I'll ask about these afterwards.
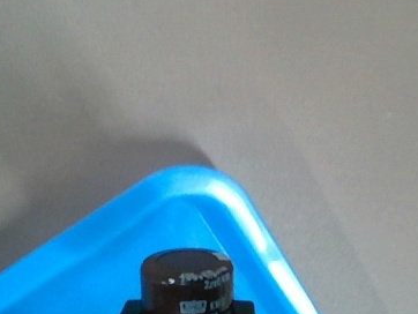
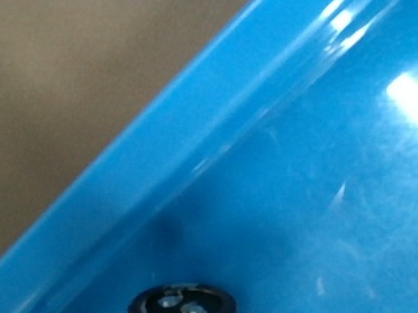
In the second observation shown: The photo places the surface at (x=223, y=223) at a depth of 14.2cm.
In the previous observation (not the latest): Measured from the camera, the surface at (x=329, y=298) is 27.1cm away.
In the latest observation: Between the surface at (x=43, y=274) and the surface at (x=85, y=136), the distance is 4.1cm.
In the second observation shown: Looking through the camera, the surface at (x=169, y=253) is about 14.5cm away.
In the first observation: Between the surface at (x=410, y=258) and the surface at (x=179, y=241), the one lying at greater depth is the surface at (x=410, y=258).
